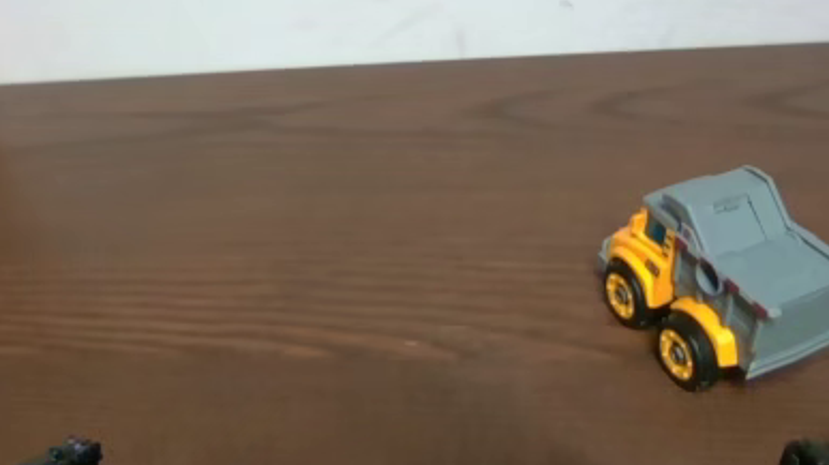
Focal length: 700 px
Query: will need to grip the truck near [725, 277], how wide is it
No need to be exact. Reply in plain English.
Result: About 89 mm, judging by the image.
